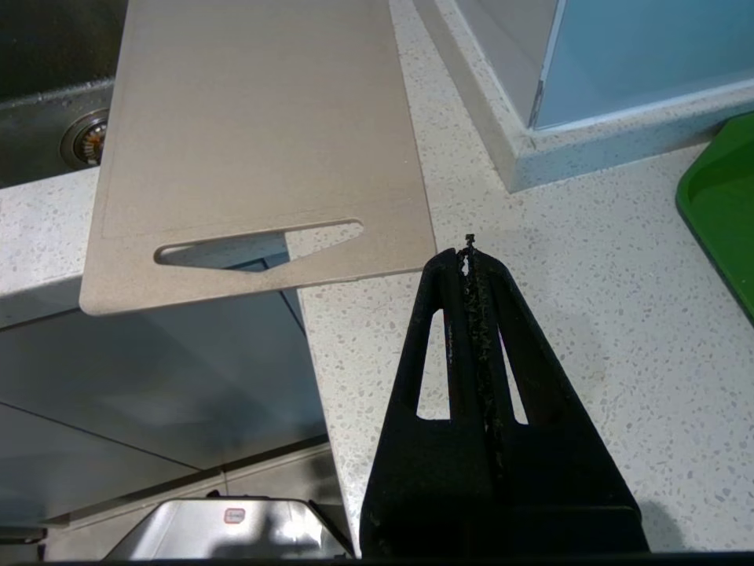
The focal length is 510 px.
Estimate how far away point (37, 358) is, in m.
0.47
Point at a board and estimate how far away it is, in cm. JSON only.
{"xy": [257, 141], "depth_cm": 42.5}
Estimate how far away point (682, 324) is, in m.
0.36
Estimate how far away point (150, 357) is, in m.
0.53
